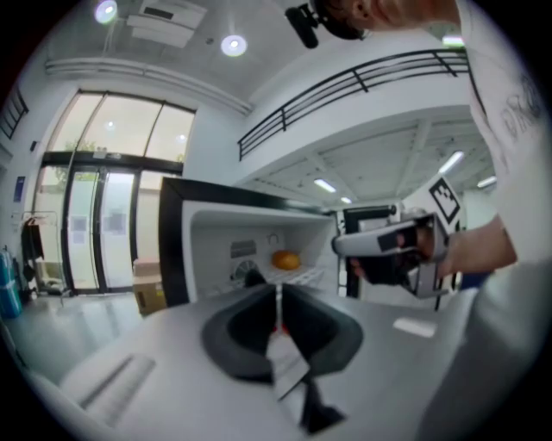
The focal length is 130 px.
nearer of point (213, 162) and point (308, 197):
point (213, 162)
deeper of point (277, 217) and point (281, 128):
point (281, 128)
additional distance point (273, 116) beyond point (317, 124) (feet):
2.7
point (244, 111) z distance from camera (feet):
10.3
